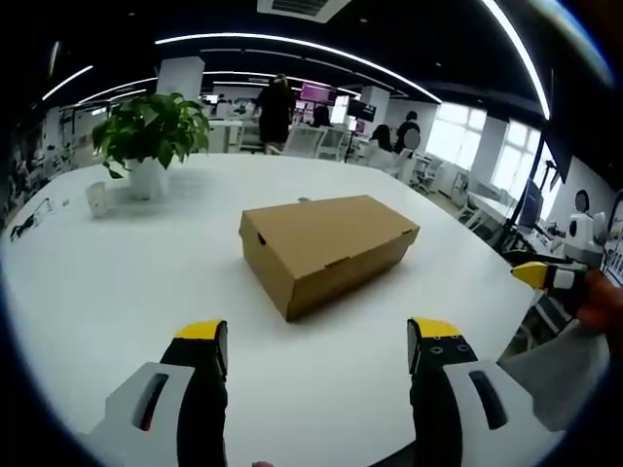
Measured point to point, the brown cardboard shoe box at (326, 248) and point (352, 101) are 13 ft apart.
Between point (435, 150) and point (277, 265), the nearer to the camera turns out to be point (277, 265).
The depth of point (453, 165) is 14 ft.
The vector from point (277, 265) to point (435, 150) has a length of 20 ft.
